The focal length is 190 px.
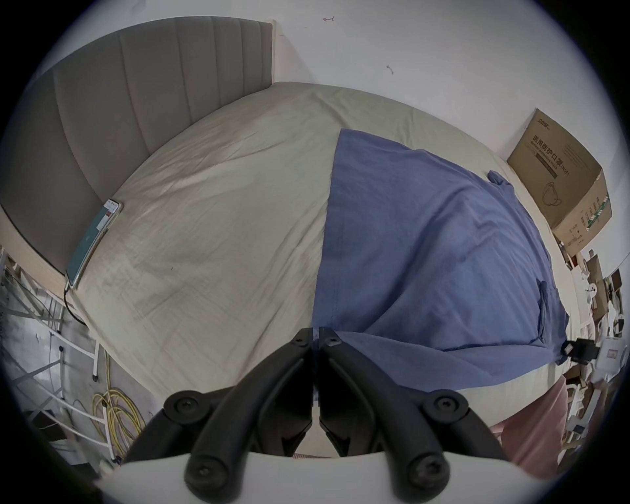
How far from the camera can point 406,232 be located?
0.205m

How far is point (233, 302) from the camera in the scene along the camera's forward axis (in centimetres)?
14.7

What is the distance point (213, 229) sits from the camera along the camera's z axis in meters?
0.184

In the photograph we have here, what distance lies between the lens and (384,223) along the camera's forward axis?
0.209 metres

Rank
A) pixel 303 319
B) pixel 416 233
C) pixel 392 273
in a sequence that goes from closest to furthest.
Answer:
pixel 303 319
pixel 392 273
pixel 416 233

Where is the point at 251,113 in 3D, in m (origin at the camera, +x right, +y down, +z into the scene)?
(-0.166, -0.360, 0.377)

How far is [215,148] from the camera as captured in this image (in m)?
0.275

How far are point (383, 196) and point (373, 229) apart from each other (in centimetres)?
6.6

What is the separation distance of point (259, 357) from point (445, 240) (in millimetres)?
238

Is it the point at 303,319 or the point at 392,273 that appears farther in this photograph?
the point at 392,273

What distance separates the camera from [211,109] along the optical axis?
402 mm

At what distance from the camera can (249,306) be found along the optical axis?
14.7 cm

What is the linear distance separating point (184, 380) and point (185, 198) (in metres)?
0.217

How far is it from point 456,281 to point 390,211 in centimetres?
11.8

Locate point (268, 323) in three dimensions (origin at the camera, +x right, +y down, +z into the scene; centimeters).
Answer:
(-3.8, 5.7, 14.1)

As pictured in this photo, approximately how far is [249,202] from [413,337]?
0.220 metres

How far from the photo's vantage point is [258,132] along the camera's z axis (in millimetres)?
311

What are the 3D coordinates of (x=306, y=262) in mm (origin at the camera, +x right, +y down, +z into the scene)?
(-8, 9, 174)

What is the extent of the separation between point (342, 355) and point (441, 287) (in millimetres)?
152

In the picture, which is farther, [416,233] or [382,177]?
[382,177]

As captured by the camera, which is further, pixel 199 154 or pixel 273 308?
pixel 199 154

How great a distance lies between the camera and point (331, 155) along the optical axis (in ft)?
0.913

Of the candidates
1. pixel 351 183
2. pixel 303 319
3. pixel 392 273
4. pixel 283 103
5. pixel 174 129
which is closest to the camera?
pixel 303 319
